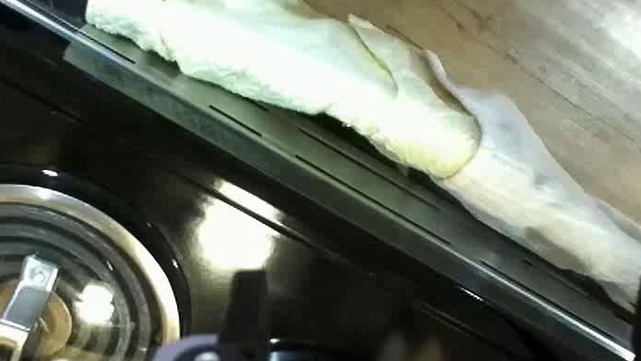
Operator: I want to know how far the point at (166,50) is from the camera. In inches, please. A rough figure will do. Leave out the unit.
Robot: 17
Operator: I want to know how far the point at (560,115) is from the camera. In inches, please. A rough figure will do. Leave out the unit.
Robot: 54
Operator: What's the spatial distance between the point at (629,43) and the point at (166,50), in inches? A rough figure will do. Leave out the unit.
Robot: 45
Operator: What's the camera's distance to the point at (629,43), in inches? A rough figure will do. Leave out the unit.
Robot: 52
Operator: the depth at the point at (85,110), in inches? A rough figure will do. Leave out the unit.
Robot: 15
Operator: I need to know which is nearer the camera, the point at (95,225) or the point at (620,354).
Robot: point at (95,225)
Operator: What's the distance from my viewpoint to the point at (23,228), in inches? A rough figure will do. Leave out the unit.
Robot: 15
